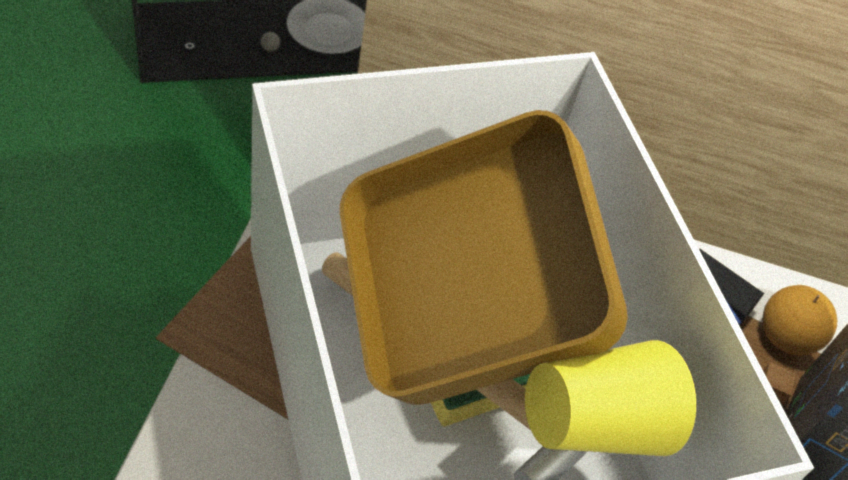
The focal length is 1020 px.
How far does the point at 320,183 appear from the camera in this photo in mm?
928

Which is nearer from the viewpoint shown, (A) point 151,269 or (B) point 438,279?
(B) point 438,279

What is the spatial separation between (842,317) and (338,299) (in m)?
0.51

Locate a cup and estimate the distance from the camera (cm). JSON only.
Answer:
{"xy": [613, 401], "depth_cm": 72.3}

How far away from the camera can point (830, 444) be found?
0.81 metres

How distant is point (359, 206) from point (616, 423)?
11.15 inches

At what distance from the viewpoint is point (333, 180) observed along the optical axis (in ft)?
3.05

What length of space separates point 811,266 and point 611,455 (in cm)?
67.9

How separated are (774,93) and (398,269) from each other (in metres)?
0.63

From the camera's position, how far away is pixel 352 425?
2.900ft

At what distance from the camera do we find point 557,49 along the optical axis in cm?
128.0

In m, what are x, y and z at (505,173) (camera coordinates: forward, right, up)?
(0.830, 0.066, 0.054)

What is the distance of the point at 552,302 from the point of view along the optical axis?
0.78 metres

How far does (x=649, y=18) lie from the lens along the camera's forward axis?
47.55 inches

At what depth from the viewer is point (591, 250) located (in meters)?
0.78

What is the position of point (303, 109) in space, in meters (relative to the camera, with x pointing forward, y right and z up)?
(0.845, -0.100, 0.108)

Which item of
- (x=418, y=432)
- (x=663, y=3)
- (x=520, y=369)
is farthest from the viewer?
(x=663, y=3)

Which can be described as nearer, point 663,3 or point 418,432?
point 418,432
